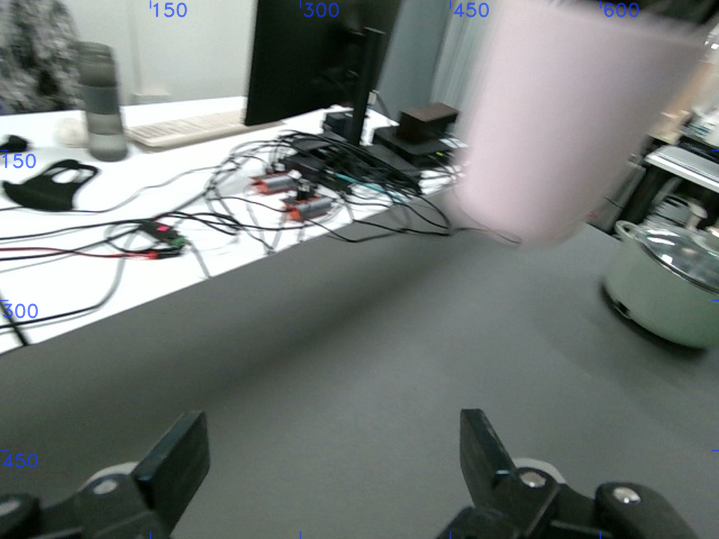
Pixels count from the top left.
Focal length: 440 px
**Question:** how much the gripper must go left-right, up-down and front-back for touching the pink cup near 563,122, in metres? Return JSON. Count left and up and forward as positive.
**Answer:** {"left_m": -0.081, "up_m": 0.116, "forward_m": -0.002}

